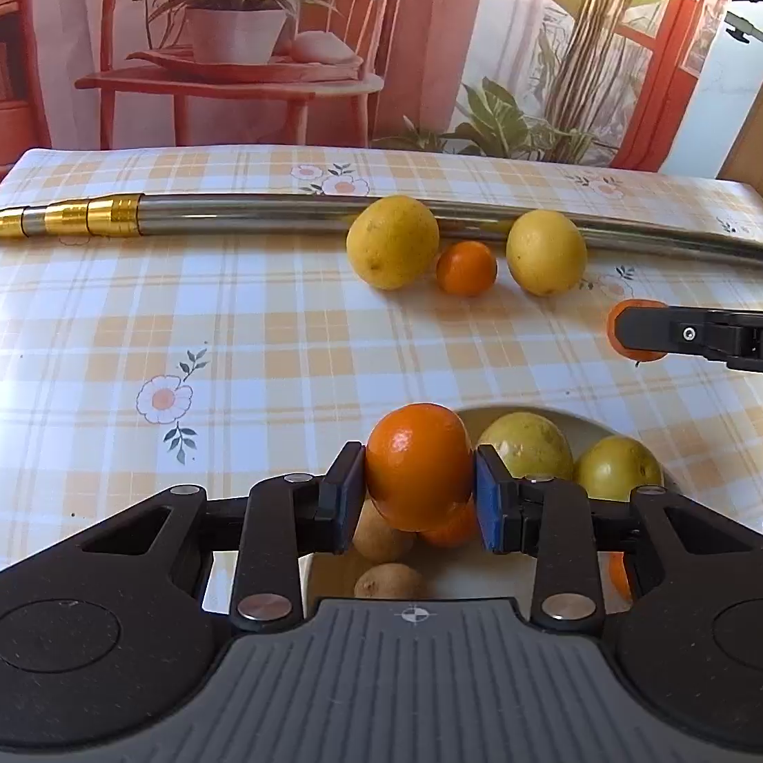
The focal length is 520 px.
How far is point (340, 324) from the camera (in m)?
0.304
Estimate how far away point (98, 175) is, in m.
0.371
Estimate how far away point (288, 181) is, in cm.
39.9
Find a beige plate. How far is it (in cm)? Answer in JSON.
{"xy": [469, 571], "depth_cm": 21.2}
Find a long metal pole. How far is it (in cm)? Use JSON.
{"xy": [121, 213], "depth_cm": 30.6}
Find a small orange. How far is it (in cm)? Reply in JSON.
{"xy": [466, 266], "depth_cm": 32.0}
